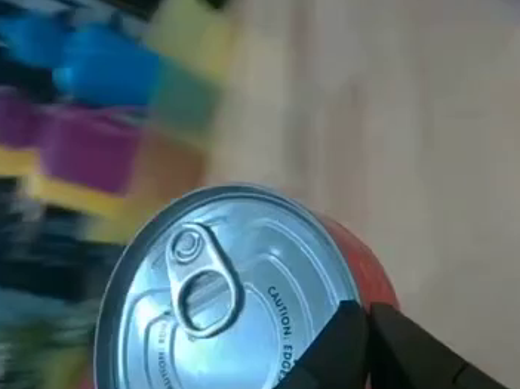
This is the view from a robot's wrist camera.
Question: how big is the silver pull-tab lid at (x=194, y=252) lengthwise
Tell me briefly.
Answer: In real life, the silver pull-tab lid at (x=194, y=252) is about 3.2 centimeters long.

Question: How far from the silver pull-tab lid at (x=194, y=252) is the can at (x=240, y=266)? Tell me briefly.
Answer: From the can at (x=240, y=266) to the silver pull-tab lid at (x=194, y=252) it is 1.5 centimeters.

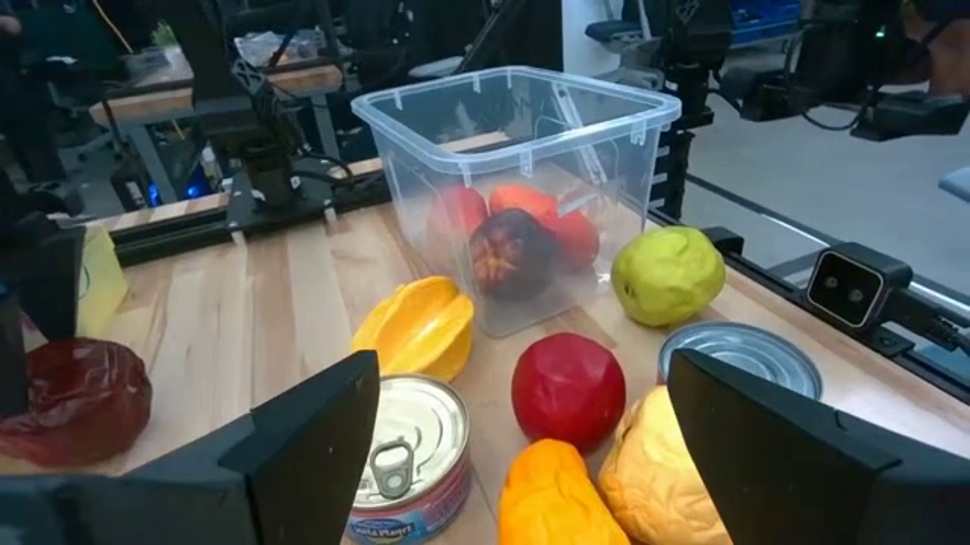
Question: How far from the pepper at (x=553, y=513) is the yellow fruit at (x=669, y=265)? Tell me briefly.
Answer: From the yellow fruit at (x=669, y=265) to the pepper at (x=553, y=513) it is 19.2 centimeters.

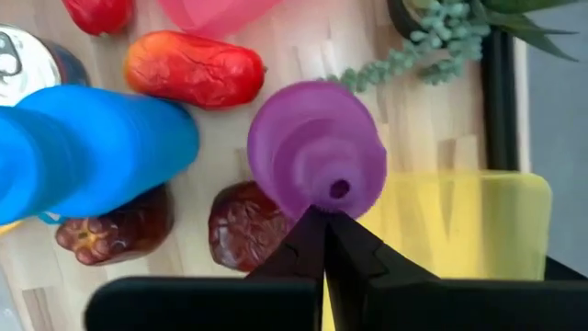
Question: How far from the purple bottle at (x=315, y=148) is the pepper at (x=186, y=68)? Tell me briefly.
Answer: From the pepper at (x=186, y=68) to the purple bottle at (x=315, y=148) it is 16.6 centimeters.

